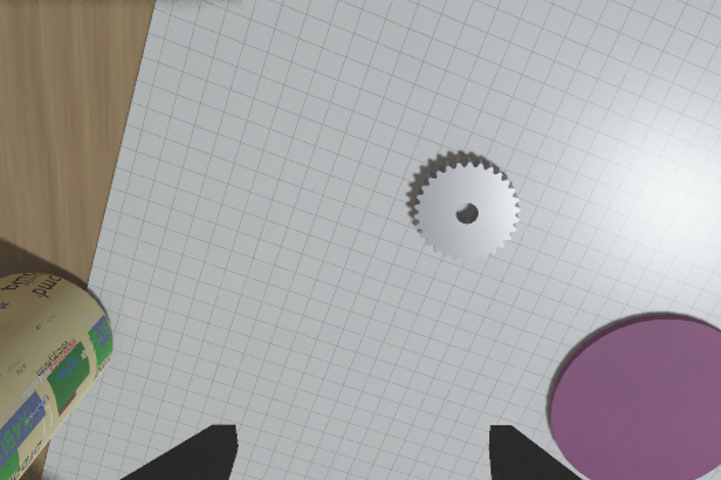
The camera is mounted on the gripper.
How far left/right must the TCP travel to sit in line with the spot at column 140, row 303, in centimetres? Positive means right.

-10.4

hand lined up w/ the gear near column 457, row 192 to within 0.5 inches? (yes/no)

No.

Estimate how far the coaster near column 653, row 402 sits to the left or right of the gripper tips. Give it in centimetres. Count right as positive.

10.3

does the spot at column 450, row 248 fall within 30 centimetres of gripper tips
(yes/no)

Yes.

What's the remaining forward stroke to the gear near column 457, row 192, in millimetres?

146

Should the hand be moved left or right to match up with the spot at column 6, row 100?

left

